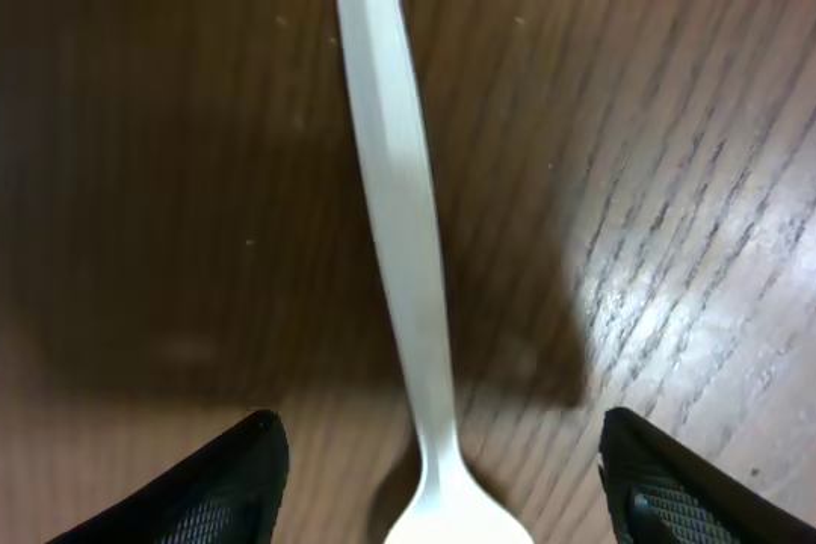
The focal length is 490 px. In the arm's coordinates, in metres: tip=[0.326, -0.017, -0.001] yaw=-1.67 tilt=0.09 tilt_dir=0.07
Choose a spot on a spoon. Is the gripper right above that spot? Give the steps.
Spoon: at (455, 514)
Spot straight below the gripper: (435, 411)
Gap right in the image ≈ 0.005 m
Gap up in the image ≈ -0.030 m
Image right, in the arm's axes = (cos(yaw), sin(yaw)) = (cos(-1.67), sin(-1.67)) = (-0.099, -0.995)
Image up, in the arm's axes = (-sin(yaw), cos(yaw)) = (0.995, -0.099)
Move = gap right * image right + gap up * image up = 0.005 * (-0.099, -0.995) + (-0.030) * (0.995, -0.099) = (-0.030, -0.002) m
Goal = tip + move = (0.326, -0.017) + (-0.030, -0.002) = (0.296, -0.019) m
Length of the move = sqrt((-0.030)^2 + (-0.002)^2) = 0.030 m
Lined up (within 0.02 m)? 0.030 >= 0.02, so no
